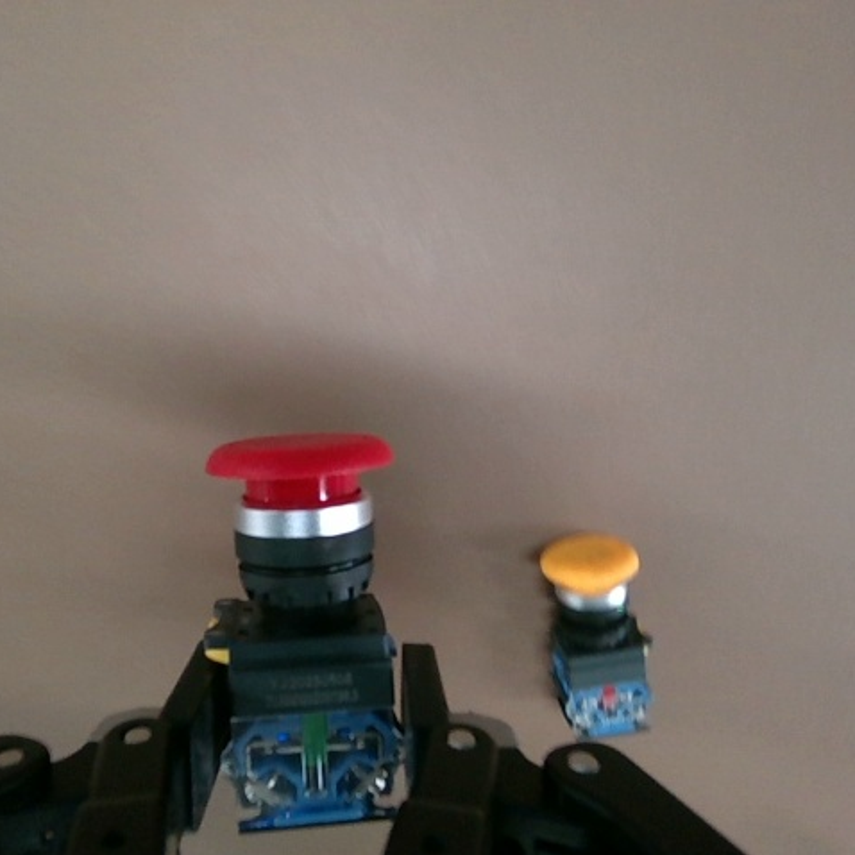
Input: Estimate the orange-capped button located at 589,635's real width, not how big it looks in the image. Tell me briefly.
Output: Something like 3.8 cm.
Input: What's the z-distance of the orange-capped button located at 589,635 from the camera? Tell me briefly.
Output: Depth: 29.0 cm.
Input: how long the orange-capped button located at 589,635 is? Tell me briefly.
Output: 8.6 cm or so.
